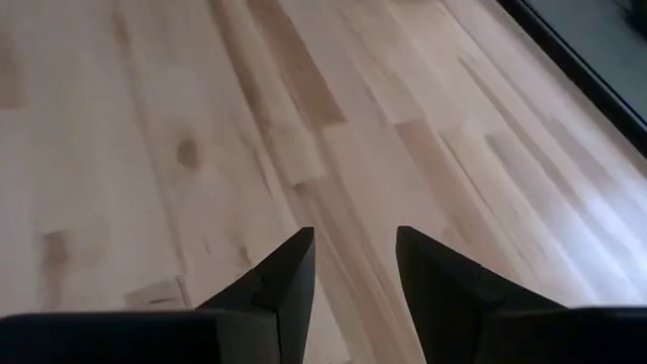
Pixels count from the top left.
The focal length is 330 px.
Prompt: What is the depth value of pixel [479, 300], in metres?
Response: Roughly 0.060m.

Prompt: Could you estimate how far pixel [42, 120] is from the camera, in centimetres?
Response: I'd estimate 29.1cm.

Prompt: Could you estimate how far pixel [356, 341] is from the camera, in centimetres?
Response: The camera is 24.1cm from pixel [356, 341].

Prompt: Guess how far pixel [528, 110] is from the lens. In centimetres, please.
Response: 39.0cm from the camera.

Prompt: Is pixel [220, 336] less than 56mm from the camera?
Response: Yes

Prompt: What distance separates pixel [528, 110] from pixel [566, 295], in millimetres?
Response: Looks like 216mm.

